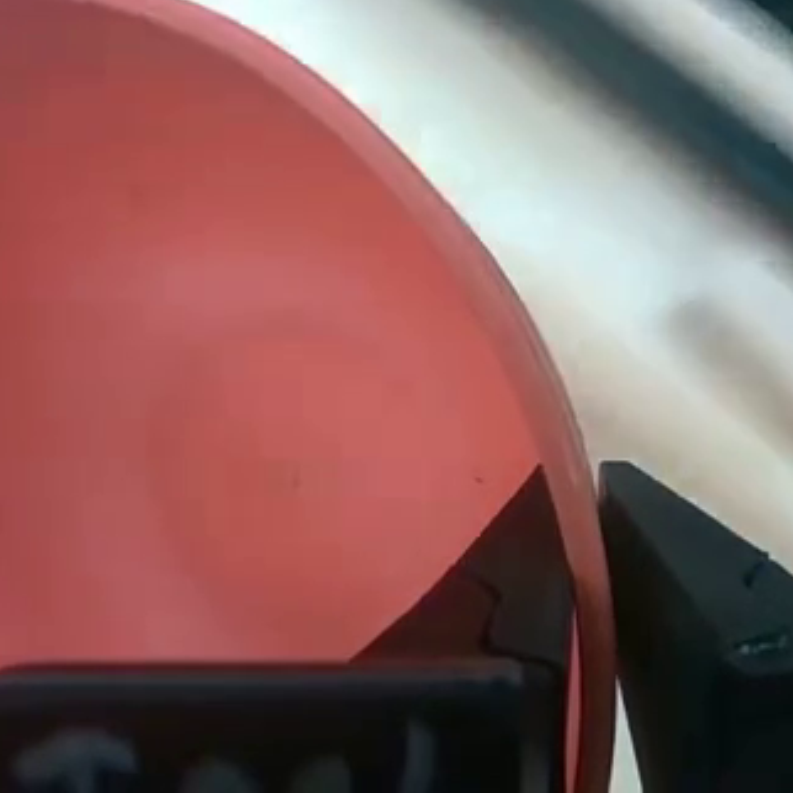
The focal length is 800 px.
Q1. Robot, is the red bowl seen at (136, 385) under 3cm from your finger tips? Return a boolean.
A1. false

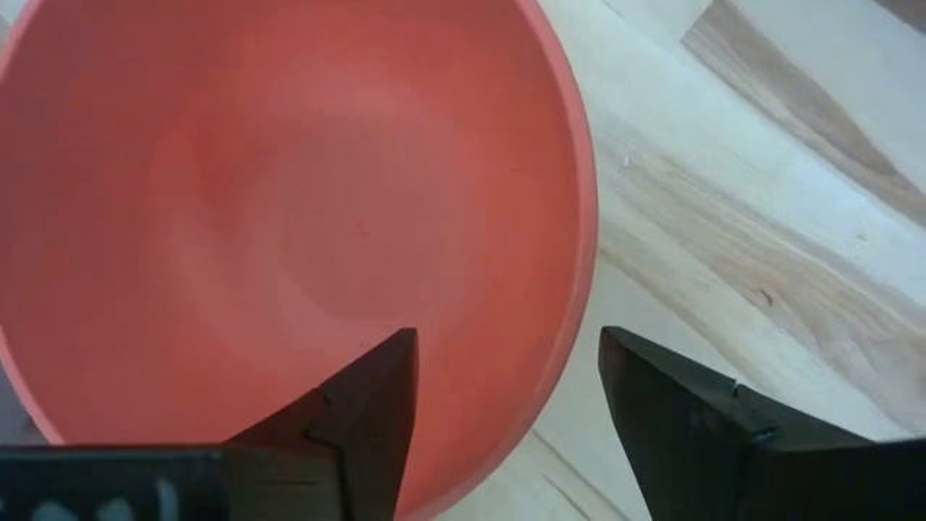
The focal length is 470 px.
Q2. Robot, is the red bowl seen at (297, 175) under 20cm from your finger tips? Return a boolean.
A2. true

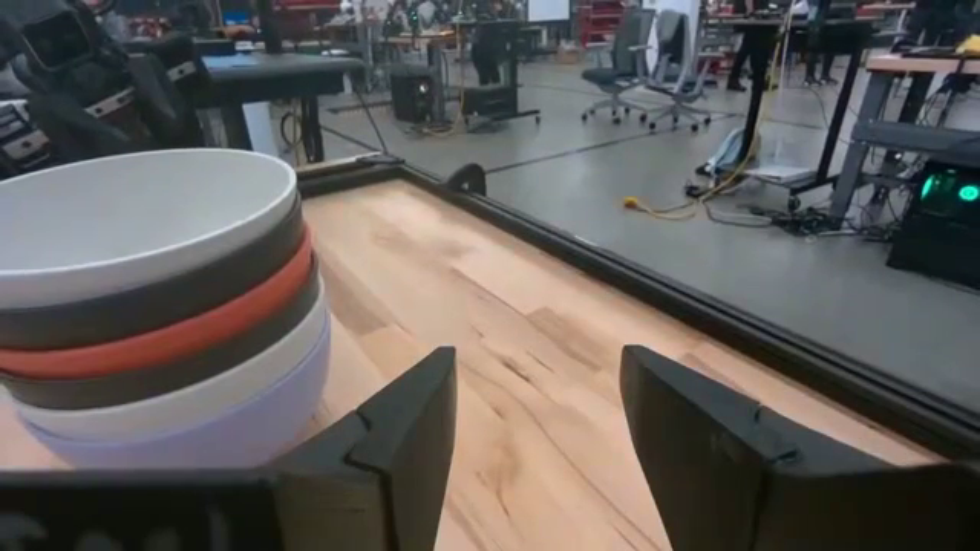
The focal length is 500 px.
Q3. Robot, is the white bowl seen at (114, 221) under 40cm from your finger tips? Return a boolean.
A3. true

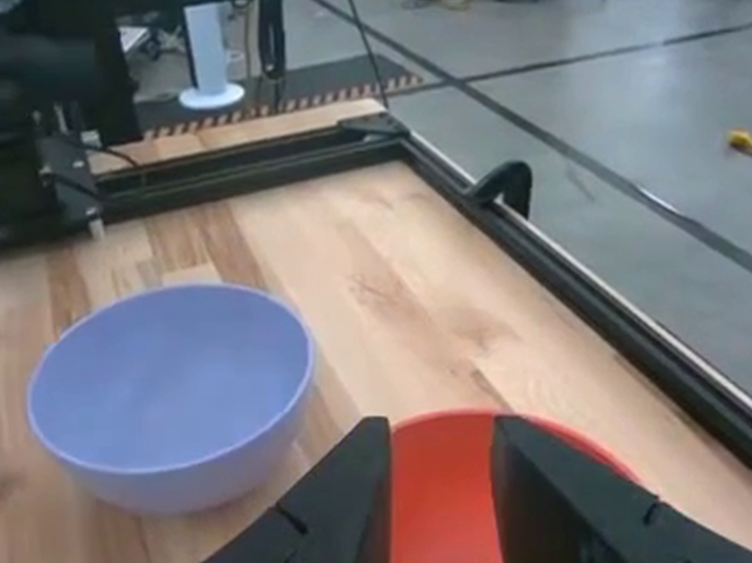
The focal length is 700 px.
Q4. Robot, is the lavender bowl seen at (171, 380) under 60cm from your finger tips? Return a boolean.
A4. true

